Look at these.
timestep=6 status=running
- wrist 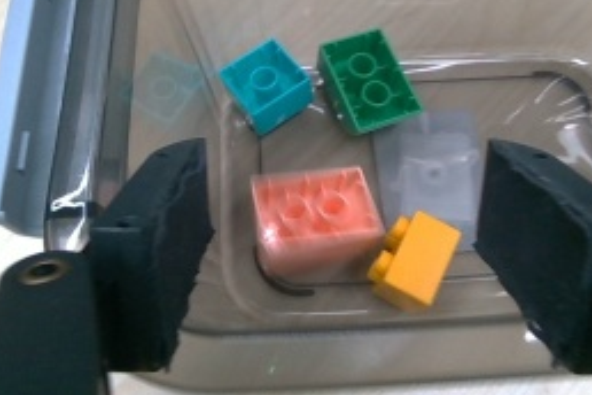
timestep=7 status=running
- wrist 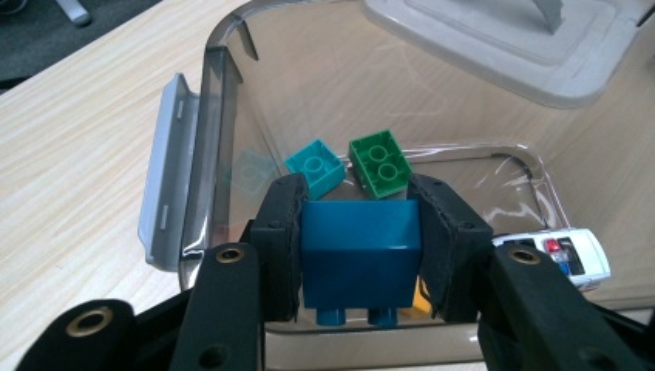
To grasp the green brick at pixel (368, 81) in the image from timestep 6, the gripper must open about 3 centimetres.
